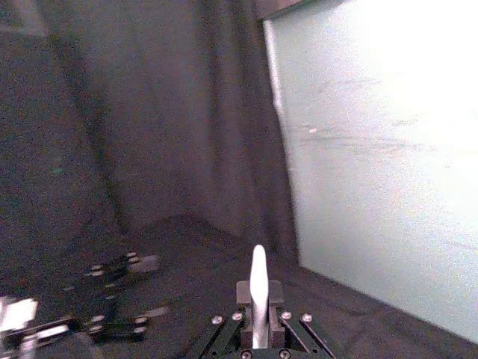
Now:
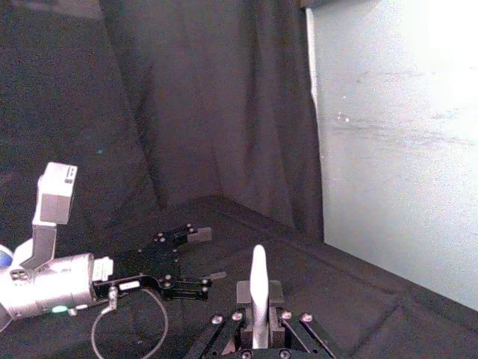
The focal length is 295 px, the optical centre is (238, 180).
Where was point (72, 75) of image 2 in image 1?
[15, 94]
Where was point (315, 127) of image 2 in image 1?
[281, 139]
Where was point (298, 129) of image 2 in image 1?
[264, 142]
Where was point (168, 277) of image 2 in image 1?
[96, 318]
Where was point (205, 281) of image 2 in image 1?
[140, 320]
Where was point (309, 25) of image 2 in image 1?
[268, 37]
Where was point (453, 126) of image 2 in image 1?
[414, 132]
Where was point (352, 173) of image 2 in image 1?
[321, 185]
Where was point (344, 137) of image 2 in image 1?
[311, 148]
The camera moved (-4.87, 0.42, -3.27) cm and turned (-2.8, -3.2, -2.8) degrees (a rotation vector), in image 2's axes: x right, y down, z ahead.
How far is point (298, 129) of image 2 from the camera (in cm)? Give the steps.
Match in image 1: (264, 142)
Lens distortion: small
Corrected for the turn = (264, 142) rotated by (2.8, 3.2, 2.8) degrees = (283, 129)
Parallax in x = 283 - 298 = -15 px
Pixels from centre = 283 - 238 = 45 px
Depth = (focal length · move right - pixels from centre · move ahead) / parallax = (295 · (-4.87) - 45 · (-3.27)) / (-15) = (-1436.65 - (-147.15)) / (-15) = -1289.5 / (-15) = 86.0 cm
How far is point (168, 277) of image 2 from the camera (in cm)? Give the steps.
Match in image 1: (96, 318)
Lens distortion: small
Corrected for the turn = (96, 318) rotated by (2.8, 3.2, 2.8) degrees = (113, 291)
Parallax in x = 113 - 168 = -55 px
Pixels from centre = 113 - 238 = -125 px
Depth = (focal length · move right - pixels from centre · move ahead) / parallax = (295 · (-4.87) - (-125) · (-3.27)) / (-55) = (-1436.65 - 408.75) / (-55) = -1845.4 / (-55) = 33.6 cm
